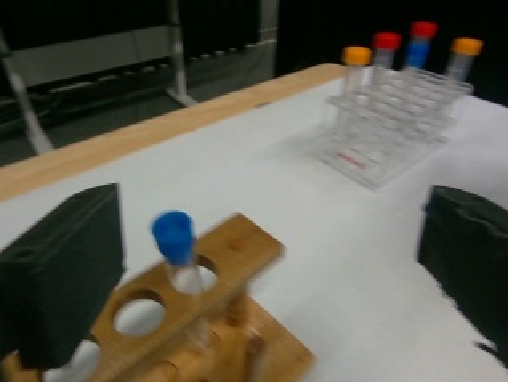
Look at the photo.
- Whats the length of the blue cap seen at (172,227)
(Unit: inches)
= 0.9
- Depth to the blue cap seen at (172,227), please. (Unit: inches)
= 5.5
- Edge to edge, how wide is the blue cap seen at (172,227)? (Unit: inches)
= 0.5
